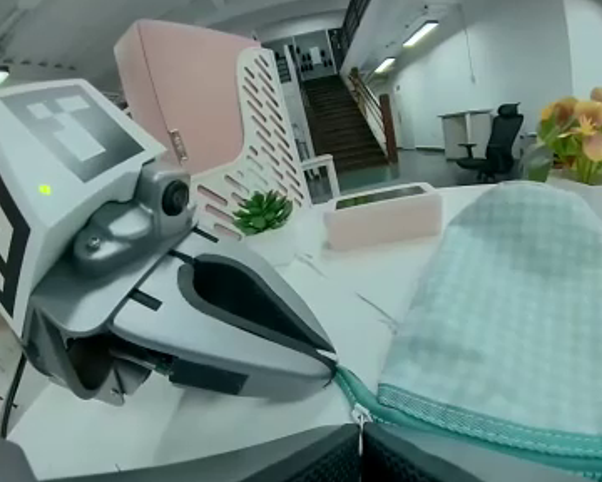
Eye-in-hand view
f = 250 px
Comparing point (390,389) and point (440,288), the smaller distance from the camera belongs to point (390,389).
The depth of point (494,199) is 144 mm.
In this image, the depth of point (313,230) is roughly 396 mm.
